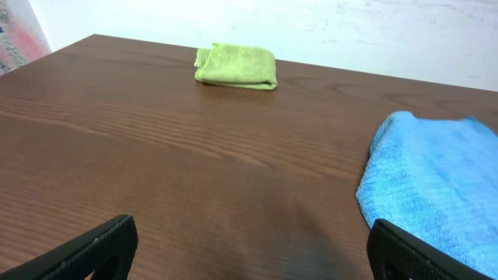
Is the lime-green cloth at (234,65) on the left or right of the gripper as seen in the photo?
Left.

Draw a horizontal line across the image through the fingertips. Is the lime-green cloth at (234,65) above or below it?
Above.

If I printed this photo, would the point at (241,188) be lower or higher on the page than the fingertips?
Higher.

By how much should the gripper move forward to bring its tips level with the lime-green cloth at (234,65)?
416 mm.

